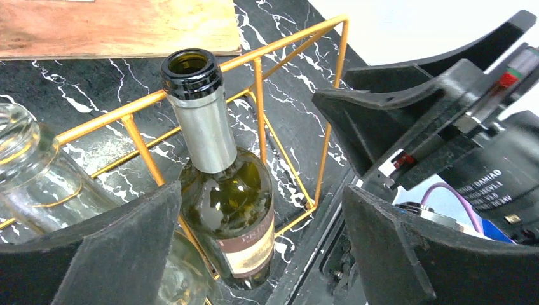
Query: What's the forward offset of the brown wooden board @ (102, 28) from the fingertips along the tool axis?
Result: 23 cm.
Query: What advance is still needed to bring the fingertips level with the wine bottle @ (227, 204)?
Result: 1 cm.
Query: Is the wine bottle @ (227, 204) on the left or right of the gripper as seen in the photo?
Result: Left.
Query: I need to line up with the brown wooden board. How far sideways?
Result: Left by 18 cm.
